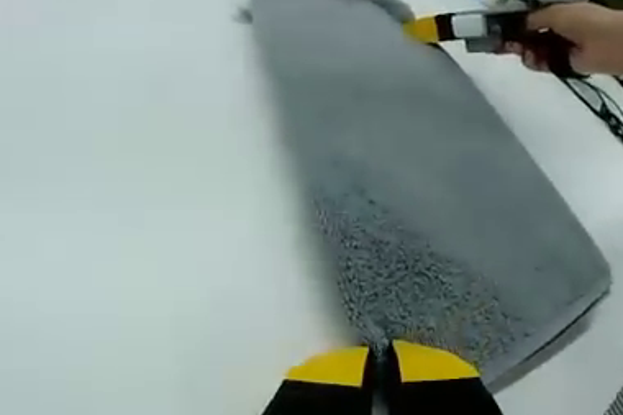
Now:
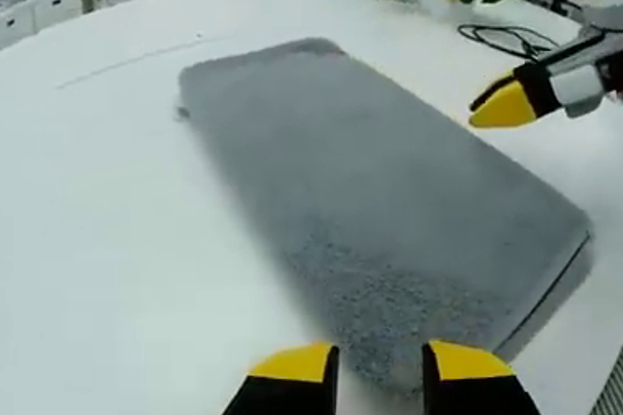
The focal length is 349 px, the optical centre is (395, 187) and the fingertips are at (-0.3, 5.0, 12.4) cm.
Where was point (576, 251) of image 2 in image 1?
[594, 300]
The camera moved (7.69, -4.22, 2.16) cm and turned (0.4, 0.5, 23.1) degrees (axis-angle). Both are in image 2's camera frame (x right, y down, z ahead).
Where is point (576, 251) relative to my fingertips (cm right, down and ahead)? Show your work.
Match in image 1: (594, 300)
Lens distortion: too large to triangulate
Depth by eye ≈ 20.3 cm
Right of the camera ≈ 11.8 cm
Down from the camera ≈ 4.2 cm
From the fingertips = (right, down, depth) - fingertips = (11.8, 4.2, 20.3) - (-0.3, 5.0, 12.4) = (12.1, -0.8, 7.9) cm
Is that point where the fingertips would close? no
